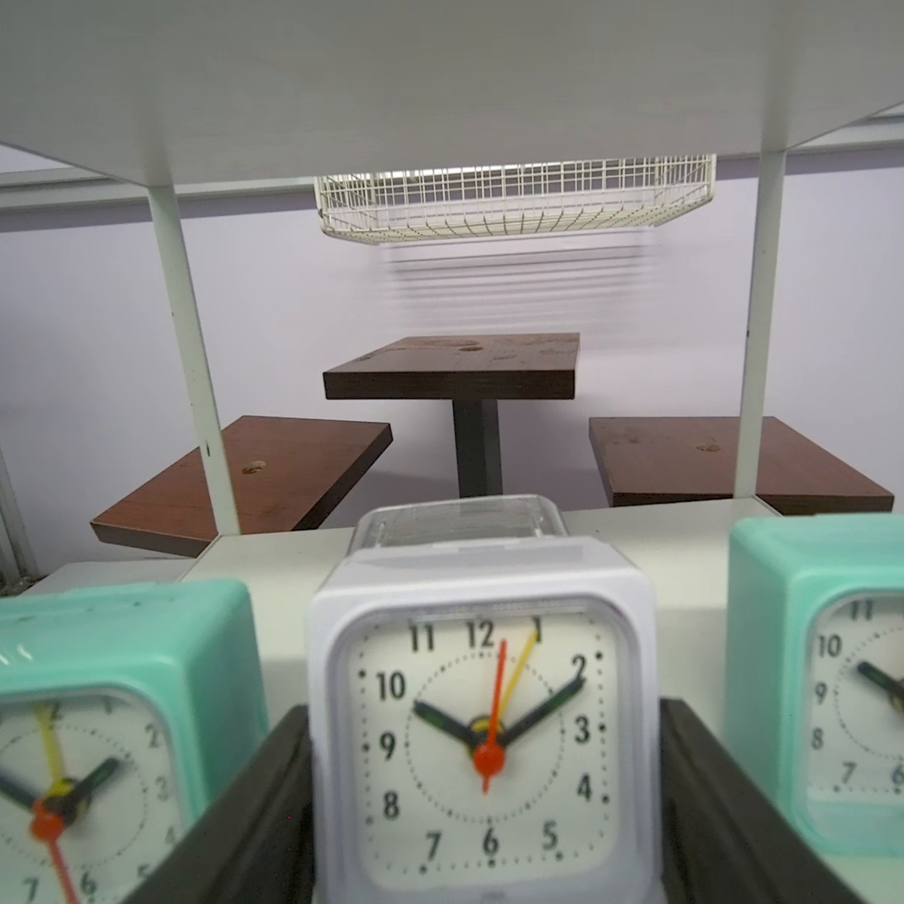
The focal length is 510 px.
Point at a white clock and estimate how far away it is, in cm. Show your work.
Position in the image: (455, 707)
Edge pixels: (311, 706), (657, 698)
Span in pixels = sqrt((657 - 311)^2 + (706 - 698)^2) = 346 px
Physical span: about 5.1 cm
Distance = focal length * physical span / span in pixels = 510 * 5.1 / 346 = 7.5 cm
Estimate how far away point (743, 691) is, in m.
0.117
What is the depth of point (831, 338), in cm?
50.4
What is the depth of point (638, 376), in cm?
52.2
